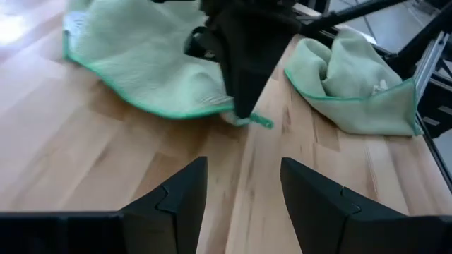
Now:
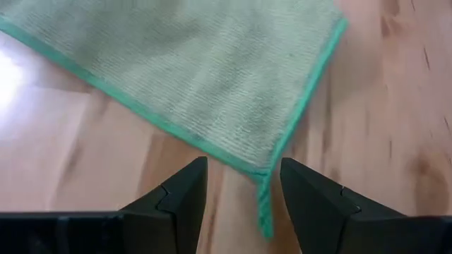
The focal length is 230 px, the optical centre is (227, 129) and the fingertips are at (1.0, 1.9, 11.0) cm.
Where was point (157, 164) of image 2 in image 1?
[155, 173]
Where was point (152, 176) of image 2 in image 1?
[149, 182]
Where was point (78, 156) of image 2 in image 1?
[105, 155]
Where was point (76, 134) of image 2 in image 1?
[106, 144]
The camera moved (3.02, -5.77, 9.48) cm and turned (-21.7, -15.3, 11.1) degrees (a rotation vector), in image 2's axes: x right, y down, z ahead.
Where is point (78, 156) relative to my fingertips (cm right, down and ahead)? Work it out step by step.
Same point in image 1: (105, 155)
Lens distortion: small
With the camera's turn undone = (105, 155) rotated by (21.7, 15.3, -11.1) degrees = (173, 84)
Disparity in x = 173 - 78 = 95 px
Pixels from centre = 173 - 227 = -54 px
Depth = (focal length * move right - pixels from centre * move ahead) / disparity = (230 * 3.02 - (-54) * 9.48) / 95 = (694.6 - (-511.92)) / 95 = 1206.52 / 95 = 12.7 cm
Right of the camera: about -8.4 cm
Down from the camera: about 1.6 cm
From the fingertips = (right, down, depth) - fingertips = (-8.4, 1.6, 12.7) - (1.0, 1.9, 11.0) = (-9.4, -0.3, 1.7) cm
If I closed now, would that point be between the fingertips? no
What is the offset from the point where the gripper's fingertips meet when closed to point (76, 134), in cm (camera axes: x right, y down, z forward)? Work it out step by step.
Same point in image 1: (106, 144)
Lens distortion: small
With the camera's turn undone = (106, 144) rotated by (21.7, 15.3, -11.1) degrees = (171, 74)
Disparity in x = 171 - 76 = 95 px
Pixels from centre = 171 - 227 = -56 px
Depth = (focal length * move right - pixels from centre * move ahead) / disparity = (230 * 3.02 - (-56) * 9.48) / 95 = (694.6 - (-530.88)) / 95 = 1225.48 / 95 = 12.9 cm
Right of the camera = (x - centre x) * depth / focal length = (76 - 227) * 12.9 / 230 = -8.5 cm
Down from the camera = (y - centre y) * depth / focal length = (134 - 129) * 12.9 / 230 = 0.3 cm
From the fingertips = (right, down, depth) - fingertips = (-8.5, 0.3, 12.9) - (1.0, 1.9, 11.0) = (-9.5, -1.6, 1.9) cm
If I closed now, would that point be between the fingertips? no
